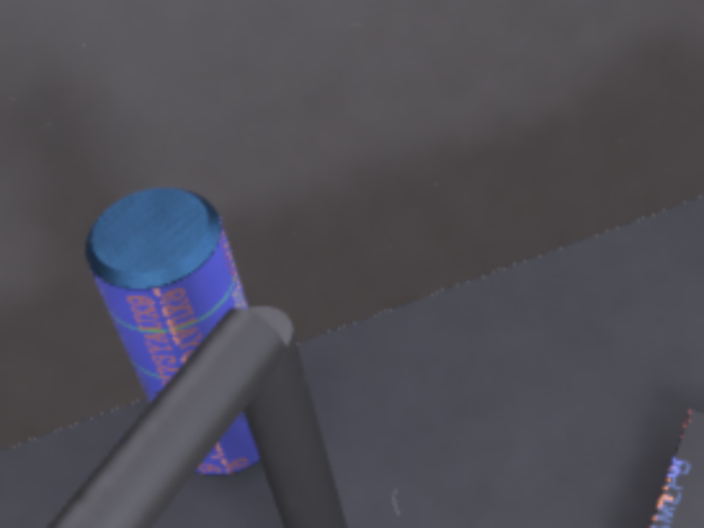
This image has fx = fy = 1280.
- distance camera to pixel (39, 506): 0.58m
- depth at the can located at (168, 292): 0.48m
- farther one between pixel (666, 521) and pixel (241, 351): pixel (666, 521)
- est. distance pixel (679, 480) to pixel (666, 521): 0.02m
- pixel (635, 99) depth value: 1.06m
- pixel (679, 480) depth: 0.51m
